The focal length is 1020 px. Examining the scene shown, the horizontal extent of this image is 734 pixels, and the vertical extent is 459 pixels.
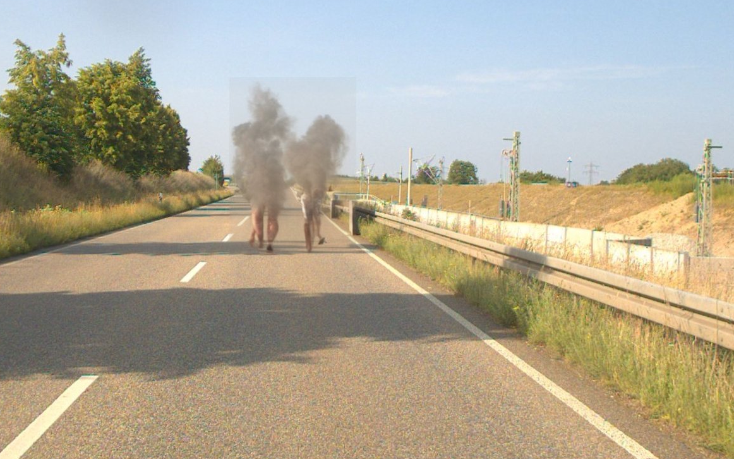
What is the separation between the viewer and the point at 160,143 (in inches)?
2996

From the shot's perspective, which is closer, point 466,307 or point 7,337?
point 7,337

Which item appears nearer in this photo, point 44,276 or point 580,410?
point 580,410

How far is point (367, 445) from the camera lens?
624cm

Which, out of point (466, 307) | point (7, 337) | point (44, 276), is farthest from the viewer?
point (44, 276)

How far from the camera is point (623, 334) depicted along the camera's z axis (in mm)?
8640

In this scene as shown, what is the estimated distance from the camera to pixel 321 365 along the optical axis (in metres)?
8.86

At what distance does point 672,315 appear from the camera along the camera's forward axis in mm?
8112

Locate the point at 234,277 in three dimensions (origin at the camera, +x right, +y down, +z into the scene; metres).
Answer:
(-2.22, 0.77, 16.94)

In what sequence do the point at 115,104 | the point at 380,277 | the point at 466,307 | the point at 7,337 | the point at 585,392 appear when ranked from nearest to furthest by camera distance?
the point at 585,392 < the point at 7,337 < the point at 466,307 < the point at 380,277 < the point at 115,104

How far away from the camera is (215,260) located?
20.8 m

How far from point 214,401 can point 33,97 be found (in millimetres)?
41831

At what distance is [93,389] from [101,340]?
2414 millimetres

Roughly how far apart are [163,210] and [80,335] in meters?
39.5

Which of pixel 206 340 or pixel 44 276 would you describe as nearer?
pixel 206 340

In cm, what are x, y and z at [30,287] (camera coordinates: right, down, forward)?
(-493, 82, 1470)

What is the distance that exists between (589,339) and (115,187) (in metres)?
53.0

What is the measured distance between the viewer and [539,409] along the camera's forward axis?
7.30 m

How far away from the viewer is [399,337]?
10530mm

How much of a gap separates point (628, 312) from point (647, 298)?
230 mm

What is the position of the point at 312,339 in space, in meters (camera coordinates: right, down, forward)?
(-0.56, 1.06, 10.39)

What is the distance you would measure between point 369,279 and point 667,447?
11.0 m

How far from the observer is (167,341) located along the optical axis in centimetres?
996
